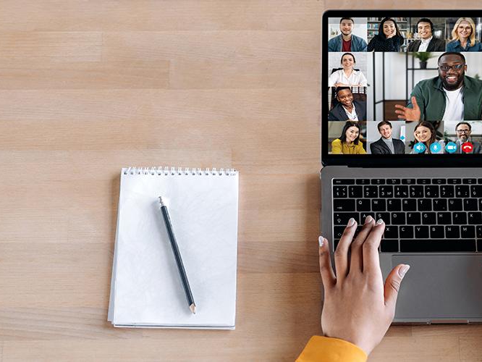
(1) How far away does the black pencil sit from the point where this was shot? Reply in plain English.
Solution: From where the picture was taken, the black pencil is about 44.5 in away.
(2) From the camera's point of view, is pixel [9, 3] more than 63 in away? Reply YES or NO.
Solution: NO
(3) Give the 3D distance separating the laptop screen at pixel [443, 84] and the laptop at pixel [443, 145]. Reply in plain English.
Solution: The direct distance between the laptop screen at pixel [443, 84] and the laptop at pixel [443, 145] works out to 3.0 in.
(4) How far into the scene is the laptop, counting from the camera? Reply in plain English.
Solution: The laptop appears at a camera distance of 43.6 in.
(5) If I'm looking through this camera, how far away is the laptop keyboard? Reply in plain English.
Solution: The camera is separated from the laptop keyboard by 43.6 in.
